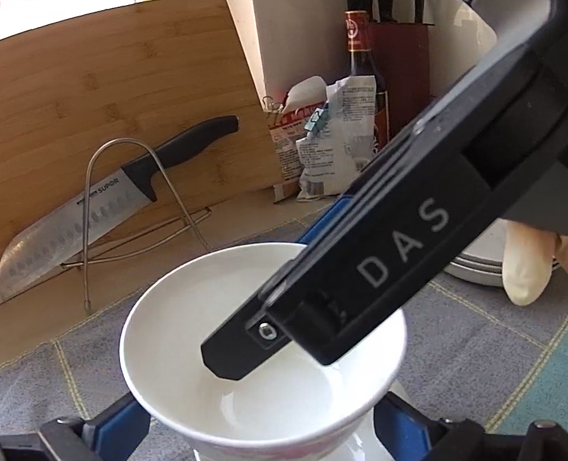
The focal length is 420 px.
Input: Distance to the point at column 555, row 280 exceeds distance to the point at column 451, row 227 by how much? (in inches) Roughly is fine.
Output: Approximately 11 in
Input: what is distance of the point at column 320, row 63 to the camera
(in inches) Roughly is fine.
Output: Approximately 24 in
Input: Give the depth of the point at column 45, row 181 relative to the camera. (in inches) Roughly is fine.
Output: Approximately 14 in
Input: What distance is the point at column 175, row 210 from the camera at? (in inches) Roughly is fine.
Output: Approximately 17 in
